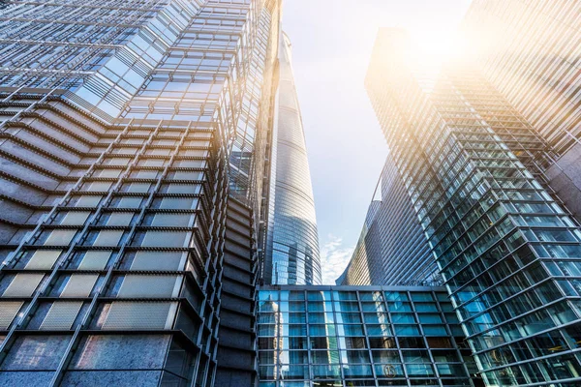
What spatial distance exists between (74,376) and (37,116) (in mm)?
13675

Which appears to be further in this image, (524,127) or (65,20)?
(524,127)

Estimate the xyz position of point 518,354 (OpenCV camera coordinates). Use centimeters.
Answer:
(2049, 1449, 2480)

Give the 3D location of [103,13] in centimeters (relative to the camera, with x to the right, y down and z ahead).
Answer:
(-2328, -2244, 3428)

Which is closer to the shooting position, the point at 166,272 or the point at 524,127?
the point at 166,272

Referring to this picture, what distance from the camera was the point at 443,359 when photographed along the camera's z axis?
1201 inches

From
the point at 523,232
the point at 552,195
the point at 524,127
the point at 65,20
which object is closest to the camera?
the point at 523,232

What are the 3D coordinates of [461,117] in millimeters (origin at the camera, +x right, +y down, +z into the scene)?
(25723, -11441, 41531)

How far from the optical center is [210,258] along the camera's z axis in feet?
57.0

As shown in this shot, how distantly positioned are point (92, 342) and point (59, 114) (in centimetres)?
1331

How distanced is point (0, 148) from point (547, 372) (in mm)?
39385

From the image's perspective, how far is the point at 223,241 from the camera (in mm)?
22297

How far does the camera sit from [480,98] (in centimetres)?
5409

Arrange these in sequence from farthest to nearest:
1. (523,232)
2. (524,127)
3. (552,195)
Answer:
(524,127), (552,195), (523,232)

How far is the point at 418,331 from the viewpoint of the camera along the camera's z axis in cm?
3219

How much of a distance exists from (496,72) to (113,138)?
97375 mm

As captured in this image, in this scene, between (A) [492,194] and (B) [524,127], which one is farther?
(B) [524,127]

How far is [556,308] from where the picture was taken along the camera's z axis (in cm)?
2253

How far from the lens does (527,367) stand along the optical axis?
2373 cm

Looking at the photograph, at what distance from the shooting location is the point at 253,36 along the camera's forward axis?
38344 mm

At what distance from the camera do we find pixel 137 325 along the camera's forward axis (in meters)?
10.5

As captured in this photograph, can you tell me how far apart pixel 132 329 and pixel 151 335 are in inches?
28.8

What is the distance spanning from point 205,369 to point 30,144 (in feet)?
47.7
